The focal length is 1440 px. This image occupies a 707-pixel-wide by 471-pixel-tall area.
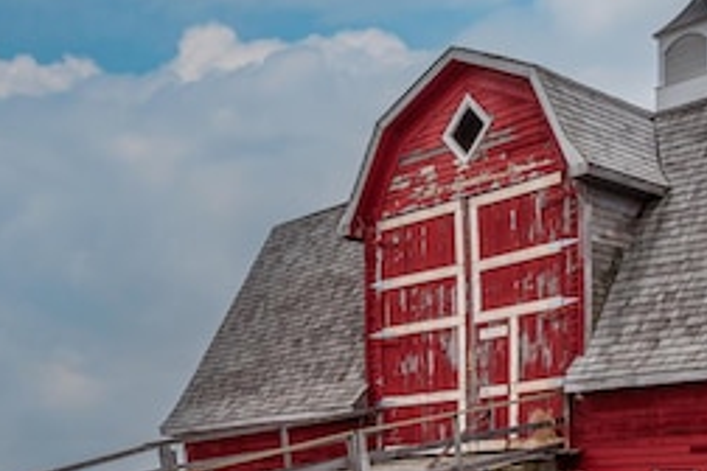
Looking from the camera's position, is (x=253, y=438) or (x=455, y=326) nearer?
(x=455, y=326)

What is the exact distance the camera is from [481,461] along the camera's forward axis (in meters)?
18.4

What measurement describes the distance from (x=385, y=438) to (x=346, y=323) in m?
3.77

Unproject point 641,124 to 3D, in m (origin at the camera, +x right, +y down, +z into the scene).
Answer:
(4.36, -1.69, 21.60)

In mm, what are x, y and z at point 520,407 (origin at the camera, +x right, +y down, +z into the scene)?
(2357, 2444, 20229)

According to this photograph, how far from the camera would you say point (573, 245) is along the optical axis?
1977 centimetres

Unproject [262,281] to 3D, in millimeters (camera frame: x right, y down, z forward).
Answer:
(-1879, 978, 30670)

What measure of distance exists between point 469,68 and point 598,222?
3467mm

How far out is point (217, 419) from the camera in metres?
27.4

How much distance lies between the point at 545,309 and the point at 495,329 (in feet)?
3.50

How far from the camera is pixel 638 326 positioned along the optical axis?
18.6 metres

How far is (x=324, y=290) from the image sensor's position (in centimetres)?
2802

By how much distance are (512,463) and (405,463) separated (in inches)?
119

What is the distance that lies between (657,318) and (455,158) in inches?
186

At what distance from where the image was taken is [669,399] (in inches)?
697

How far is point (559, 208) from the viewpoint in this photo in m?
20.1

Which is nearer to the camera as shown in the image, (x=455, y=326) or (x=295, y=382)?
(x=455, y=326)

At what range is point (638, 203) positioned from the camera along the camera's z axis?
2046 cm

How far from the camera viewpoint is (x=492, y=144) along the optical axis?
69.6 feet

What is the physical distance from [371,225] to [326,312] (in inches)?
164
